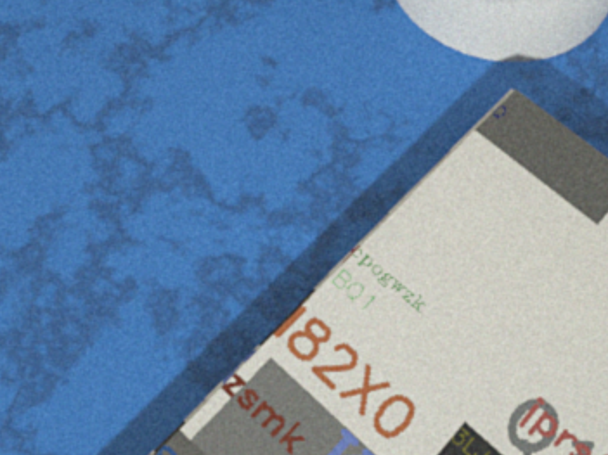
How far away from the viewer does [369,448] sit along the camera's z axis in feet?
0.554

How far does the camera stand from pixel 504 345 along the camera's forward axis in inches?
7.02

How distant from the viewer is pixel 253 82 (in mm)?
218

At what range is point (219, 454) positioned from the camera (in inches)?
6.61

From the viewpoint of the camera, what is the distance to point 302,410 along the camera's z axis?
17.2 cm

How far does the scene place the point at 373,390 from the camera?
174 mm

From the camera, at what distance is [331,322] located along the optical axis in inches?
7.06
